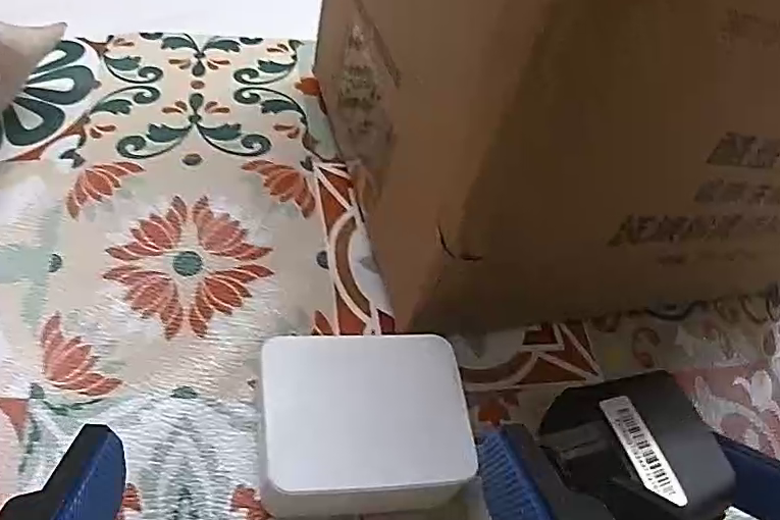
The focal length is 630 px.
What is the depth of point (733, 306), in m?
0.23
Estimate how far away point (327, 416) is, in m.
0.15
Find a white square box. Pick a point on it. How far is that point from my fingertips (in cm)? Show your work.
Where the fingertips would meet: at (302, 436), depth ≈ 13.1 cm
White square box: at (369, 428), depth ≈ 15.1 cm
Ahead = object depth - fingertip depth = 15.1 - 13.1 = 2.0 cm
Right of the fingertips ≈ 1.7 cm
Down from the fingertips ≈ 0.4 cm
Straight-line distance = √(ahead² + right² + down²) = √(2.0² + 1.7² + 0.4²) = 2.7 cm
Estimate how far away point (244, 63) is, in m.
0.28
